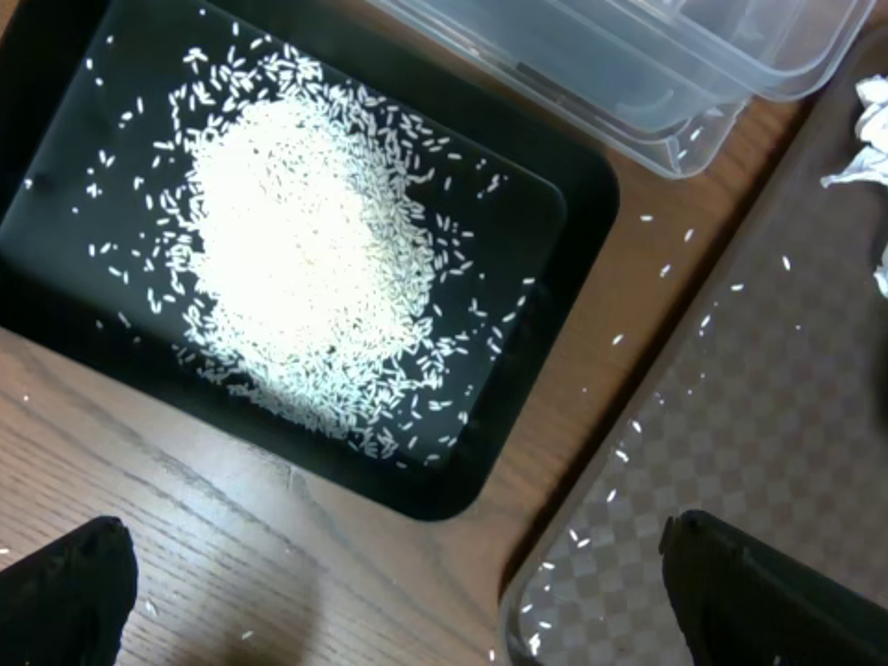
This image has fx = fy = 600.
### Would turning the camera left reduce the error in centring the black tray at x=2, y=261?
yes

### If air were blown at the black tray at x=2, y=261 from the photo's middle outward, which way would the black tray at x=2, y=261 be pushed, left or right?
left

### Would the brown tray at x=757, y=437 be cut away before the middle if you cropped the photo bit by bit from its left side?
no

